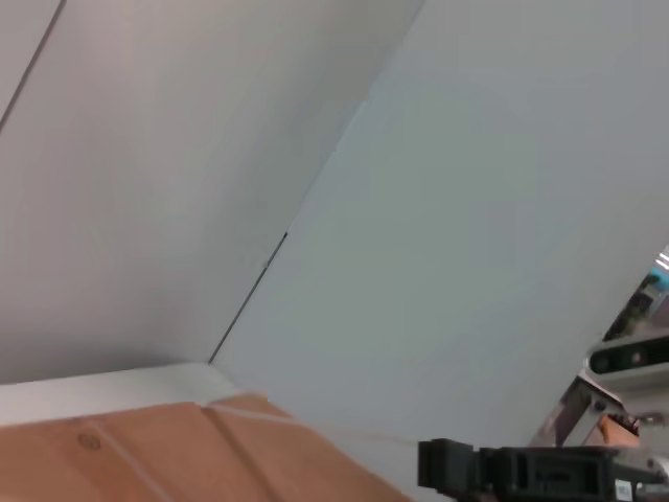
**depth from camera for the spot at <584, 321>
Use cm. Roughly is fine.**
70 cm

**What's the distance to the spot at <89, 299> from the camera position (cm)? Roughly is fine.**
70 cm

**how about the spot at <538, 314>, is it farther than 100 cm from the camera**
No

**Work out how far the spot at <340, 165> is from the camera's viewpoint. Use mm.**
845 mm

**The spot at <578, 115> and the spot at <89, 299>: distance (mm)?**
578 mm

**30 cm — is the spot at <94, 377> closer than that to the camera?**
No

